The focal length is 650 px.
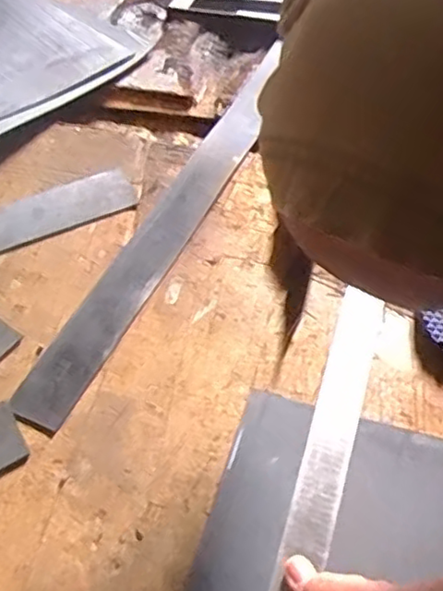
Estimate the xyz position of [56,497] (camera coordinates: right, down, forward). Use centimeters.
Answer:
(-11.7, 14.2, 46.9)

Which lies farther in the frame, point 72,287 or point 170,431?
point 72,287

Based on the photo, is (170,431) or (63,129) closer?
(170,431)

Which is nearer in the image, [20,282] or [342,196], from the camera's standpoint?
[342,196]

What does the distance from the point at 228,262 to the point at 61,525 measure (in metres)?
0.257

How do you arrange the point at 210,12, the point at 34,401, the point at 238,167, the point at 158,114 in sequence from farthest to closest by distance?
1. the point at 210,12
2. the point at 158,114
3. the point at 238,167
4. the point at 34,401

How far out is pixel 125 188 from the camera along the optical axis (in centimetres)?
63.3

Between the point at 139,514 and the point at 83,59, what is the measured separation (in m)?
0.519

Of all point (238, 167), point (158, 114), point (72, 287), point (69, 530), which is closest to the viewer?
point (69, 530)

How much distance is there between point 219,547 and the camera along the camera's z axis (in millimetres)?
448

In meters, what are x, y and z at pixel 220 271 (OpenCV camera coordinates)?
(-0.001, -0.022, 0.584)

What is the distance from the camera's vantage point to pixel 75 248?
1.953 ft

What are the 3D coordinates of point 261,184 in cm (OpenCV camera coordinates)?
(4.0, -11.2, 64.3)

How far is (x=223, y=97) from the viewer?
2.382ft

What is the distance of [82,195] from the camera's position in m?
0.628

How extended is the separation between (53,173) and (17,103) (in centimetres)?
10.1

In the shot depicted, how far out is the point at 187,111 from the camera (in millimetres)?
724

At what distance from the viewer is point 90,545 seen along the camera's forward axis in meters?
0.452

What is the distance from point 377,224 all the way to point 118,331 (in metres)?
0.390

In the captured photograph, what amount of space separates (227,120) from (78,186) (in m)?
0.176

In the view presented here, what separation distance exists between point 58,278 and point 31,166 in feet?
0.474

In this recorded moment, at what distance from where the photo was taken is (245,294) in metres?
0.569

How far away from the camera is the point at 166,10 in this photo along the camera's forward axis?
811 millimetres
